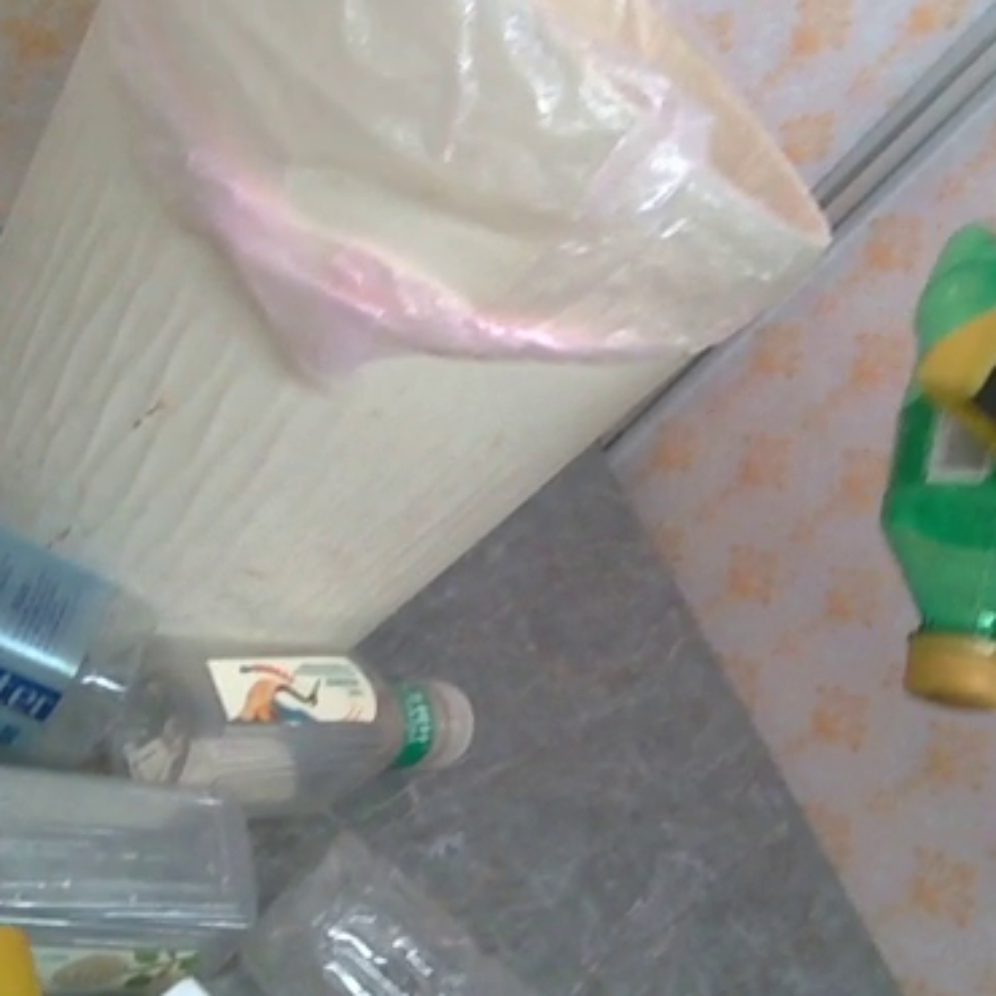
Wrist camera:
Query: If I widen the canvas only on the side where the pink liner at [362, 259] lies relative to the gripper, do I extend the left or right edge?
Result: left
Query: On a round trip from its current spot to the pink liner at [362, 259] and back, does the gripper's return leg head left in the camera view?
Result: no
